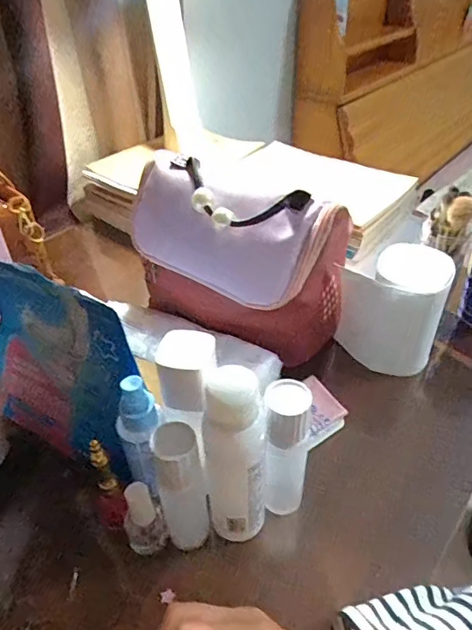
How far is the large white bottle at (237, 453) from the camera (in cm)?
35.1
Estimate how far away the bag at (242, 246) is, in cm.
52.9
